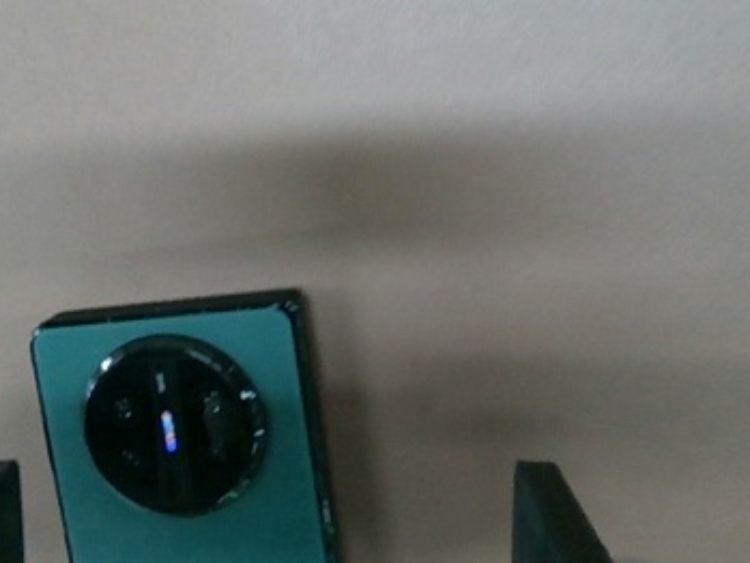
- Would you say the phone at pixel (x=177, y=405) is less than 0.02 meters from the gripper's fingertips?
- Nope.
